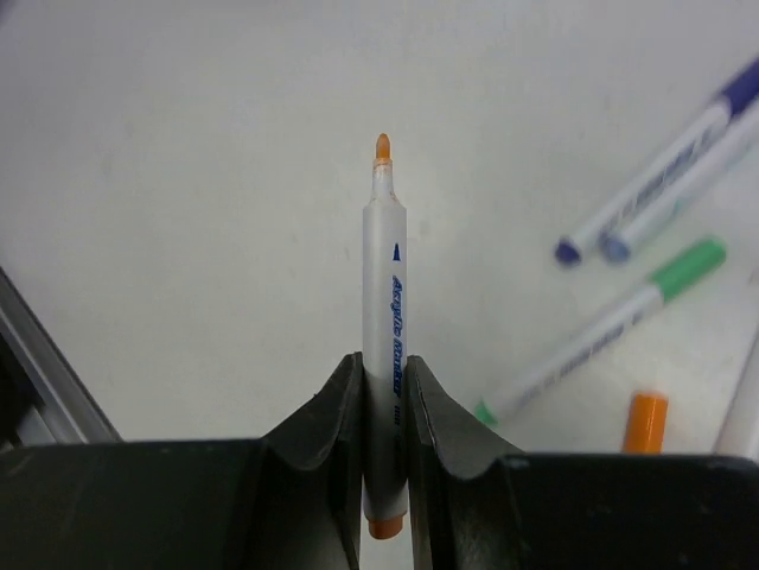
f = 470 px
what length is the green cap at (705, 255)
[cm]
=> 3 centimetres
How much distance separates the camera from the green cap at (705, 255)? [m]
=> 0.18 metres
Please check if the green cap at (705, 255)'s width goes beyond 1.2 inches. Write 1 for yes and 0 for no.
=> 0
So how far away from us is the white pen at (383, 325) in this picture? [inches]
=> 5 inches
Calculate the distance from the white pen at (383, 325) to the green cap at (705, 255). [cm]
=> 14 centimetres
